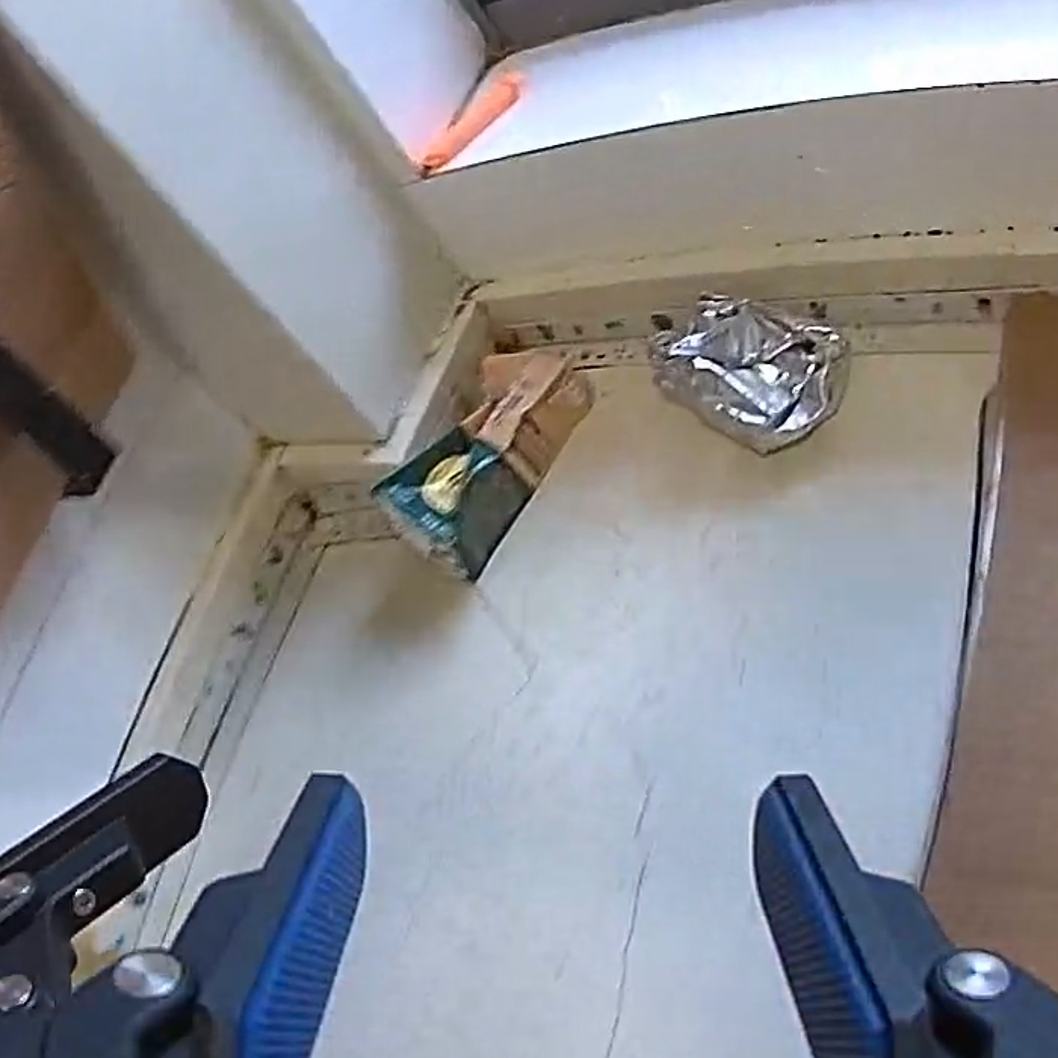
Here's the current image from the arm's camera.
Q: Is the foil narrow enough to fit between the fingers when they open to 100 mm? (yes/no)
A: yes
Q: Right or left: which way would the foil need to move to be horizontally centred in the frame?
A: left
